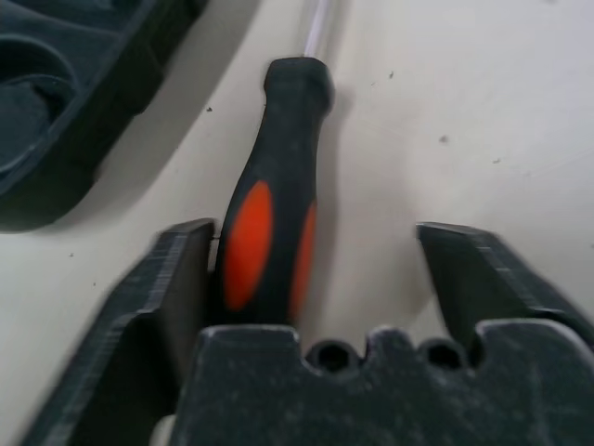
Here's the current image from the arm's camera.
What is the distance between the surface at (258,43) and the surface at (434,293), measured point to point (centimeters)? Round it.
10cm

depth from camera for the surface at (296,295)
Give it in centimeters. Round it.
9cm

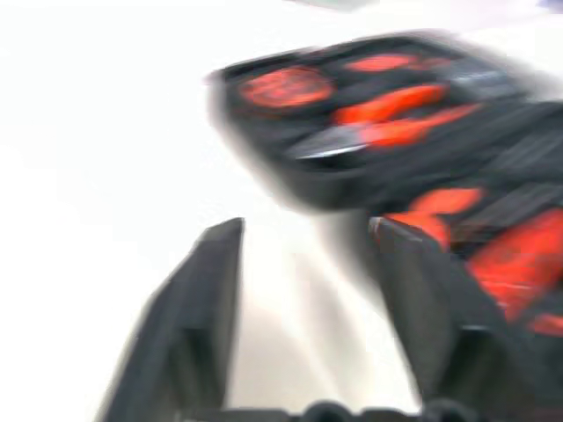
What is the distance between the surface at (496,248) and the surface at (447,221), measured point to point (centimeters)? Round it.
2cm

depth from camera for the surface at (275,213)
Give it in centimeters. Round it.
16cm

